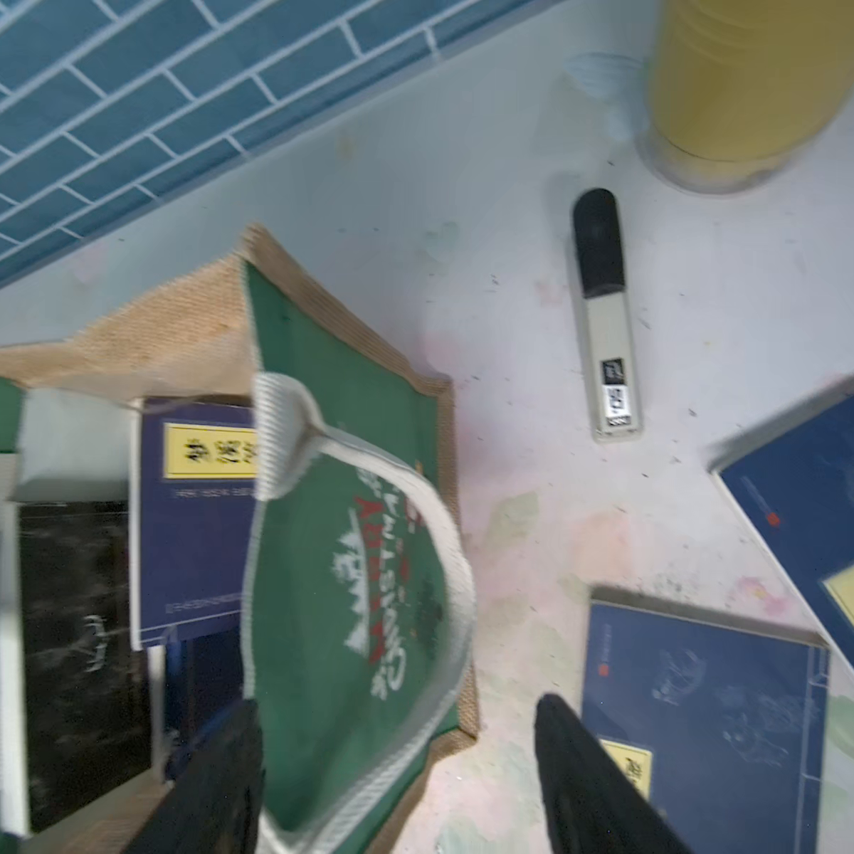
If the gripper pushed the yellow strip sideways away from itself, which way would the yellow strip slide, right or left, from the camera's view?
A: right
B: left
B
Suppose the planner flips the frame vertically. Which side, right or left, holds the yellow strip?
A: left
B: right
A
